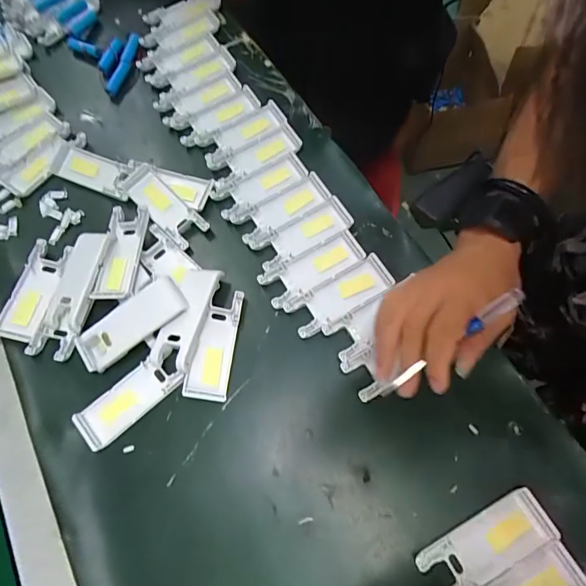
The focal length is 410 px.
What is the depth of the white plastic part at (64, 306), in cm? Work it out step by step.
Edges: (109, 233), (53, 360)
True size ≈ 13.9 cm
Size in the image = √((109 − 53)² + (360 − 233)²) = 139 px
Depth = focal length × true size ÷ size in the image = 410 × 13.9 ÷ 139 = 41.0 cm
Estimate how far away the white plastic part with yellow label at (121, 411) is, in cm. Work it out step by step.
Edges: (85, 442), (177, 371)
True size ≈ 10.7 cm
Size in the image = √((177 − 85)² + (442 − 371)²) = 116 px
Depth = focal length × true size ÷ size in the image = 410 × 10.7 ÷ 116 = 37.8 cm
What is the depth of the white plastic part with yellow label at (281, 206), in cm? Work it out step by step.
Edges: (243, 241), (322, 182)
True size ≈ 10.7 cm
Size in the image = √((322 − 243)² + (241 − 182)²) = 99 px
Depth = focal length × true size ÷ size in the image = 410 × 10.7 ÷ 99 = 44.3 cm
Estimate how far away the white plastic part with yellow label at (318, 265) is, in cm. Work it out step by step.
Edges: (271, 303), (360, 246)
True size ≈ 10.6 cm
Size in the image = √((360 − 271)² + (303 − 246)²) = 106 px
Depth = focal length × true size ÷ size in the image = 410 × 10.6 ÷ 106 = 41.0 cm
